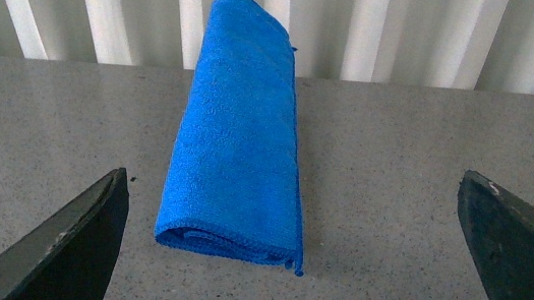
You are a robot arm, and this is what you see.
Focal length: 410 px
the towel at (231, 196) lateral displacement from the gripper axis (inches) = 1 left
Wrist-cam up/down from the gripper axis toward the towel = down
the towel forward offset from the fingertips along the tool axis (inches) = 6
